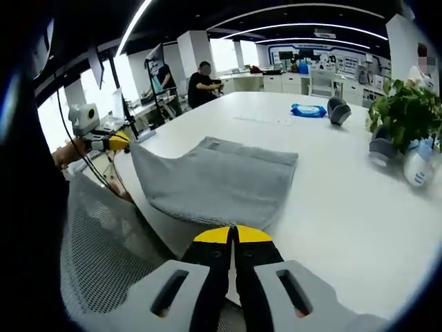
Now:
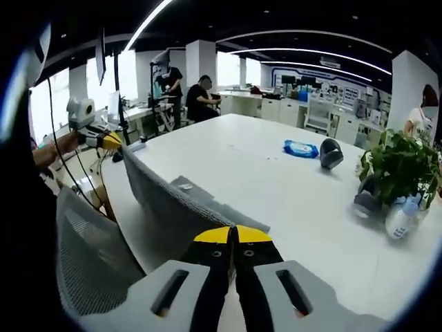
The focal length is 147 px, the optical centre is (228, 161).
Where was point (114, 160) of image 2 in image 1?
[126, 152]
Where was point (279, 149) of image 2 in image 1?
[287, 113]
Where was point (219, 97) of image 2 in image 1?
[220, 81]
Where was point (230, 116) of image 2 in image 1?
[234, 94]
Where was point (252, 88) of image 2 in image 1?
[251, 69]
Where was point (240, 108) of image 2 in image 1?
[243, 89]
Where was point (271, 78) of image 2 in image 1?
[269, 57]
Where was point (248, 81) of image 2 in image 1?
[246, 63]
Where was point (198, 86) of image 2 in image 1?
[198, 73]
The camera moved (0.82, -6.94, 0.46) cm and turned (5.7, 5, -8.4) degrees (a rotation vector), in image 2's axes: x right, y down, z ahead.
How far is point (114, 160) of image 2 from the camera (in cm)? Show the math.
Match in image 1: (126, 152)
Lens distortion: too large to triangulate
Depth ≈ 59.2 cm
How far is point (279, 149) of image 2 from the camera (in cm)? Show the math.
Match in image 1: (287, 113)
Lens distortion: too large to triangulate
Depth ≈ 68.9 cm
